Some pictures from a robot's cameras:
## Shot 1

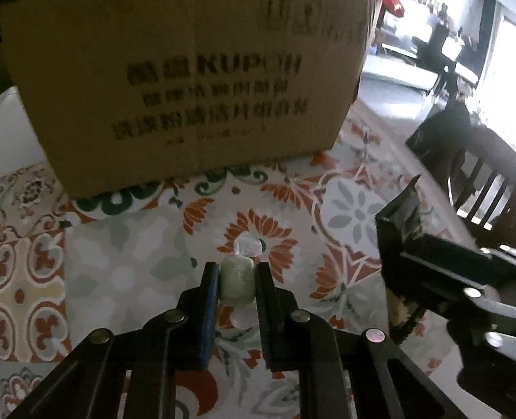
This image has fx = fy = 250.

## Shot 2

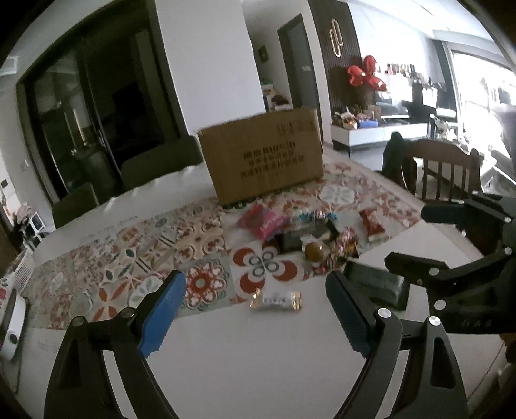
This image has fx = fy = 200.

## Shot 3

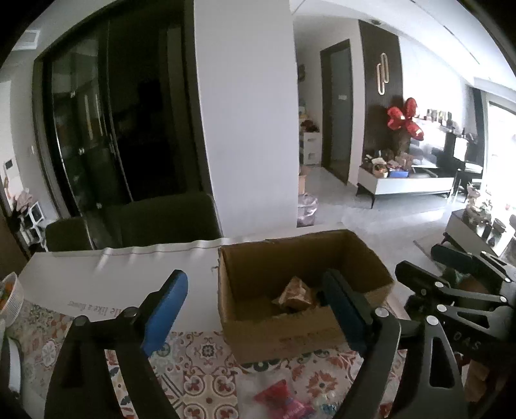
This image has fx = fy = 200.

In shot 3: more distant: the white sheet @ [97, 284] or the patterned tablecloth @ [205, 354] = The white sheet
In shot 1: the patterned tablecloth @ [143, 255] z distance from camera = 0.146 metres
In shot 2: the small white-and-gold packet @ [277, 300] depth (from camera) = 0.204 metres
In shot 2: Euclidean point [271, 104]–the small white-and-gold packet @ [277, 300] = 3.890 metres
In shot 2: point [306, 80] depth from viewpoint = 2.481 metres
